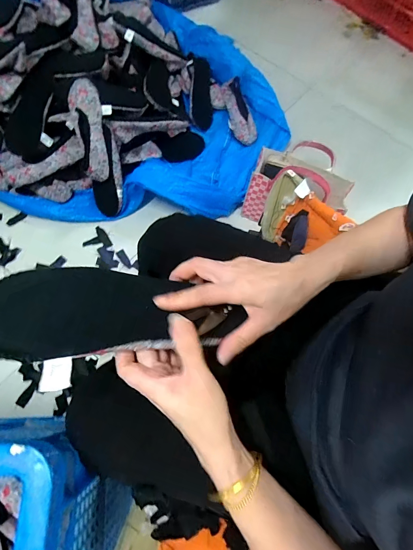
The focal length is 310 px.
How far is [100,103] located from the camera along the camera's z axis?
33.46 inches

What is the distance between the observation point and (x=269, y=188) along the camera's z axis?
80.6 cm

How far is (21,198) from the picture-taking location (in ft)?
3.080

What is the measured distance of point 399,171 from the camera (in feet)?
3.868

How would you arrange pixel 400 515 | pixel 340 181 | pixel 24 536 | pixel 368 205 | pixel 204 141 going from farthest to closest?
pixel 368 205
pixel 204 141
pixel 340 181
pixel 24 536
pixel 400 515

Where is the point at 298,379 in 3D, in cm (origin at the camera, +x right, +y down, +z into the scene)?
(12.3, 14.0, 41.6)

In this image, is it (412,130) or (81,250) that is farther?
(412,130)

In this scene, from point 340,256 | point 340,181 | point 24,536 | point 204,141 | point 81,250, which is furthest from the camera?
point 204,141

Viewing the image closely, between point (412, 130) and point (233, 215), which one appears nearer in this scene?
point (233, 215)

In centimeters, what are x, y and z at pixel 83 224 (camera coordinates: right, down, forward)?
(-37.7, -15.6, 95.6)

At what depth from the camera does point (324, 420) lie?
346mm

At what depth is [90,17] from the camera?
935mm

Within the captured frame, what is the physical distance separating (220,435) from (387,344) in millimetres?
169

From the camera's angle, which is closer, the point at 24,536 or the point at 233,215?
the point at 24,536

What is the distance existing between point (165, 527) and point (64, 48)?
1183 mm

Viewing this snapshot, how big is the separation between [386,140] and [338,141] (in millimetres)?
192

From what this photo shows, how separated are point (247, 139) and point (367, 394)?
98.0cm

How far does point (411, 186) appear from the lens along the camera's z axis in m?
1.186

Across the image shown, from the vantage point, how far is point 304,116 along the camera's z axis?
1105mm

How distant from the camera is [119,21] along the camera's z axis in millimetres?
1066

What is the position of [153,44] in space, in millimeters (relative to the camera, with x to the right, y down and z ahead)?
(-180, -782, 1055)

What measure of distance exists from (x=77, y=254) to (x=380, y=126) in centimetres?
117.0

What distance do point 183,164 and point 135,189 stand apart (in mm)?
192
